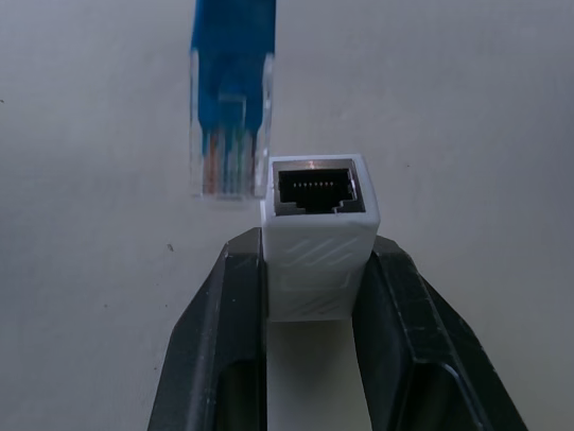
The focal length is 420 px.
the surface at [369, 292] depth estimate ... 7.9 centimetres
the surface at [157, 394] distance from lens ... 5.9 centimetres
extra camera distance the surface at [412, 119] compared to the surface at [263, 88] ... 7.2 centimetres
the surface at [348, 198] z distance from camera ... 8.3 centimetres
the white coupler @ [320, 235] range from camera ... 7.5 centimetres
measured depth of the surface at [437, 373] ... 6.1 centimetres
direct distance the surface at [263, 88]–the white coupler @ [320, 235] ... 2.7 centimetres
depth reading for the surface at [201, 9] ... 6.4 centimetres
